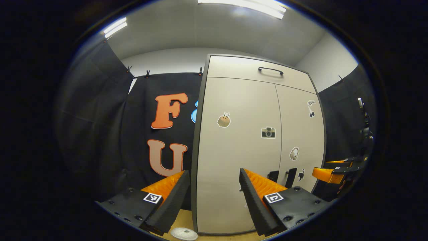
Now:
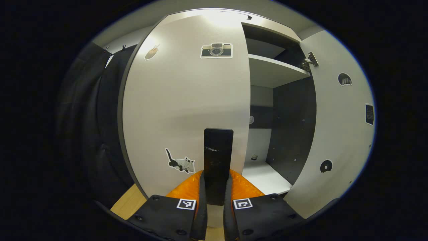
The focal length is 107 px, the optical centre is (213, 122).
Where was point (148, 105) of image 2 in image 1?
[225, 161]
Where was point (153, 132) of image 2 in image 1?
[227, 177]
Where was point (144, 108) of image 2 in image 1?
[221, 162]
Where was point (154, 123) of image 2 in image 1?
[230, 172]
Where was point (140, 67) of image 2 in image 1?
[214, 130]
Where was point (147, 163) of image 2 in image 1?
[216, 196]
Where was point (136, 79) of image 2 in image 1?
[211, 140]
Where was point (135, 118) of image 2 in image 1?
[212, 168]
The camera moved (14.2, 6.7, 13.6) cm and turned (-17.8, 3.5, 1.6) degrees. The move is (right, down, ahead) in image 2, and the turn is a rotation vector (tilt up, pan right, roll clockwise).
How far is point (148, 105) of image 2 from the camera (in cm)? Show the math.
Same point in image 1: (225, 161)
Lens distortion: too large to triangulate
Estimated depth: about 17.5 cm
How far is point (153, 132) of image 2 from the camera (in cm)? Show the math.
Same point in image 1: (227, 177)
Lens distortion: too large to triangulate
Estimated depth: about 18.1 cm
